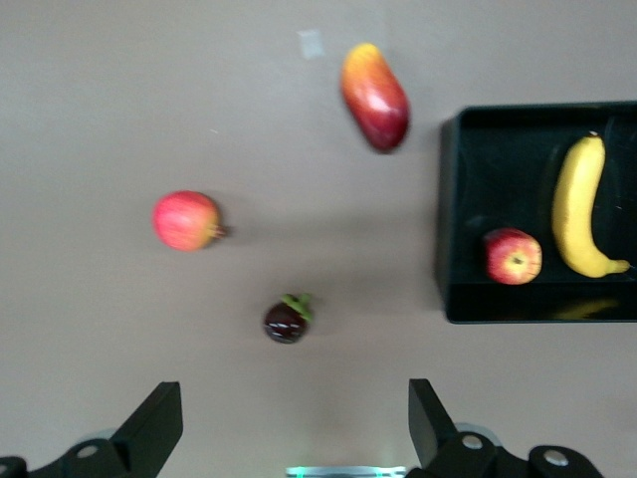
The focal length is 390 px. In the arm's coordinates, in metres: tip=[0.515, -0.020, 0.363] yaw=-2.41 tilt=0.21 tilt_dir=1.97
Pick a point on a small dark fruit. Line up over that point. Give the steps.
Small dark fruit: at (287, 321)
Spot straight below the gripper: (332, 211)
Error right in the image ≈ -0.060 m
Error up in the image ≈ -0.137 m
Image right, in the arm's axes = (cos(yaw), sin(yaw)) = (cos(-2.41), sin(-2.41)) = (-0.744, -0.668)
Image up, in the arm's axes = (-sin(yaw), cos(yaw)) = (0.668, -0.744)
Move = error right × image right + error up × image up = -0.060 × (-0.744, -0.668) + (-0.137) × (0.668, -0.744) = (-0.047, 0.142) m
New position = tip + move = (0.515, -0.020) + (-0.047, 0.142) = (0.468, 0.122) m
Distance to move = √((-0.047)² + 0.142²) = 0.150 m
Lined up before moving (within 0.02 m)? 0.150 ≥ 0.02, so no
